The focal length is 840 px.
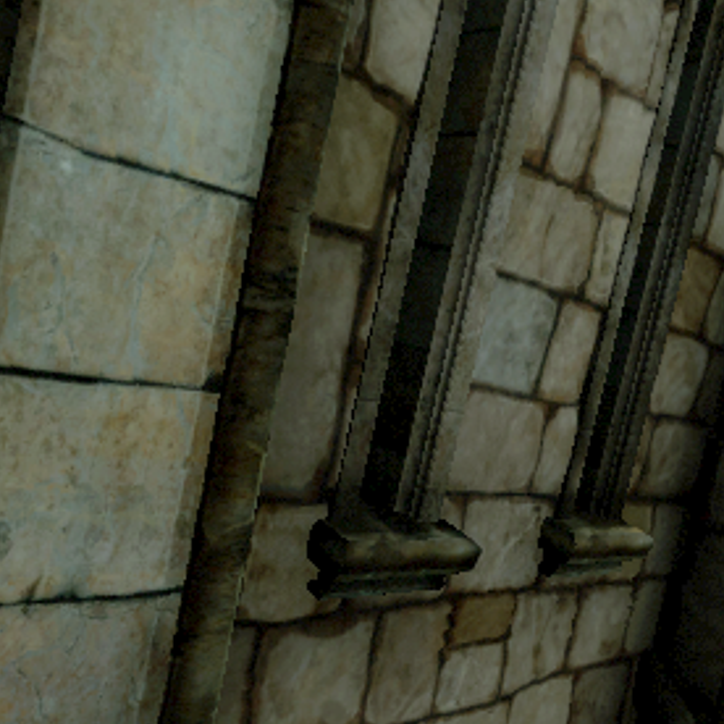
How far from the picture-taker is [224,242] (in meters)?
1.24

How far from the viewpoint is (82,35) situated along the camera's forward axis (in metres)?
1.04

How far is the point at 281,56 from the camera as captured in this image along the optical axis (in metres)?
1.26

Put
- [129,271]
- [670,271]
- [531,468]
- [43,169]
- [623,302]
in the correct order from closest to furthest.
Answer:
[43,169], [129,271], [531,468], [623,302], [670,271]

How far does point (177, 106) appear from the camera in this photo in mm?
1150

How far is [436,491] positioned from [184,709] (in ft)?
3.27

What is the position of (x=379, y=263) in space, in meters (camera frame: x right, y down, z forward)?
(0.03, -0.21, 1.88)

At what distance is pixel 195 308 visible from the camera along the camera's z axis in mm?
1224

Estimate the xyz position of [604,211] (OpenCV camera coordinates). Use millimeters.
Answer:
(680, -421, 2467)

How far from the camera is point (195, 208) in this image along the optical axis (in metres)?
1.20

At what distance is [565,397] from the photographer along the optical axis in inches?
98.5

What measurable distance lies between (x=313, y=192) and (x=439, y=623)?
1.41m

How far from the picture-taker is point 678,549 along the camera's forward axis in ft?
10.6

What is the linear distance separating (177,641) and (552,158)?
1566mm

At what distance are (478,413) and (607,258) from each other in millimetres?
676

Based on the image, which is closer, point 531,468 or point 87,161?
point 87,161

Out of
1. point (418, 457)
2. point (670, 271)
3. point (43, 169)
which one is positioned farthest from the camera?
point (670, 271)

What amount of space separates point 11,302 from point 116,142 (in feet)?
0.82

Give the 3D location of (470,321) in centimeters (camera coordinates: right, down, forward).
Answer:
(26, -10, 212)

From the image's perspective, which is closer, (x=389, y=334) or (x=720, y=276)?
(x=389, y=334)

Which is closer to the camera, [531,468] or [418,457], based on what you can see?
[418,457]

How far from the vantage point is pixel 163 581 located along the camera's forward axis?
1.27 metres

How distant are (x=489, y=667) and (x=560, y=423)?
0.76 meters
